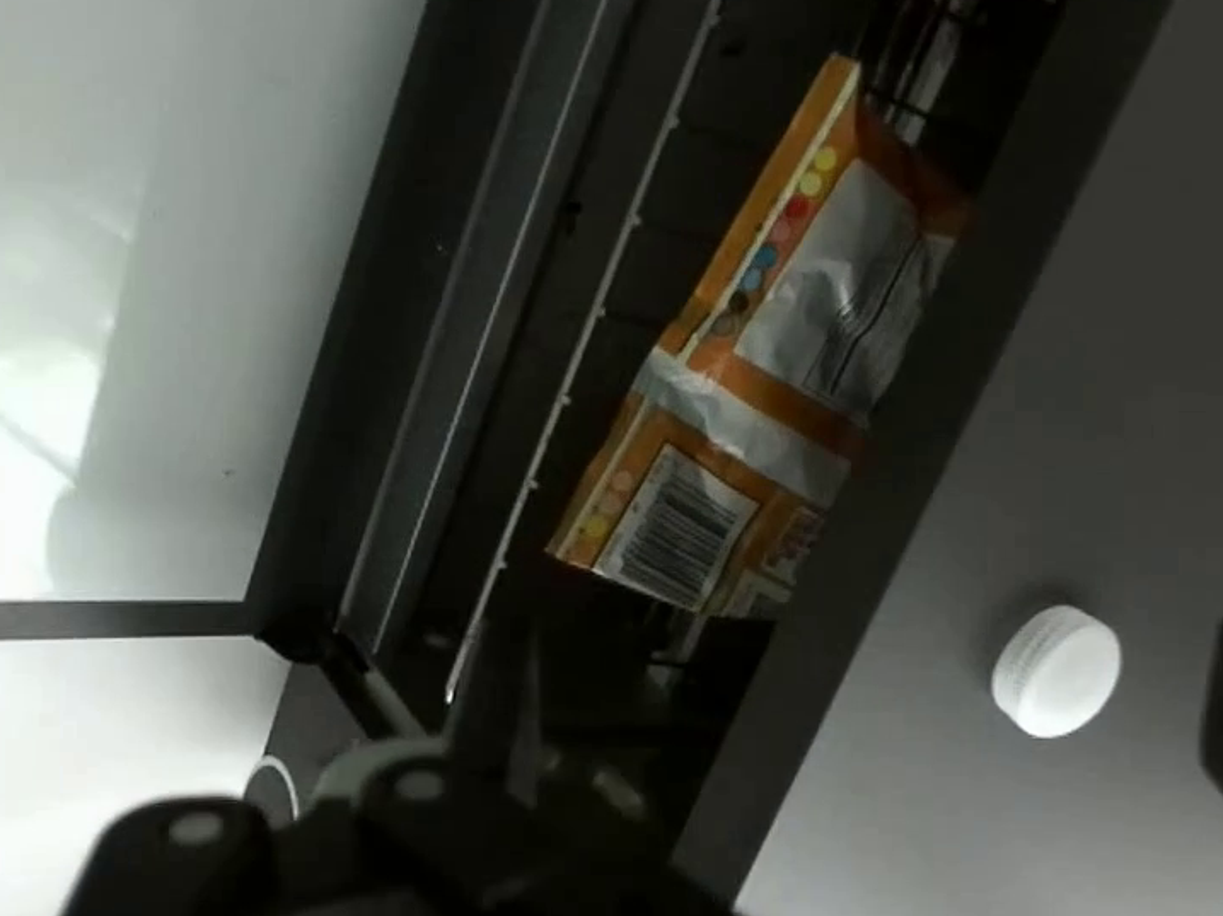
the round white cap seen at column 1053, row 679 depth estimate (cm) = 24
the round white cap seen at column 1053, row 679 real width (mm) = 26
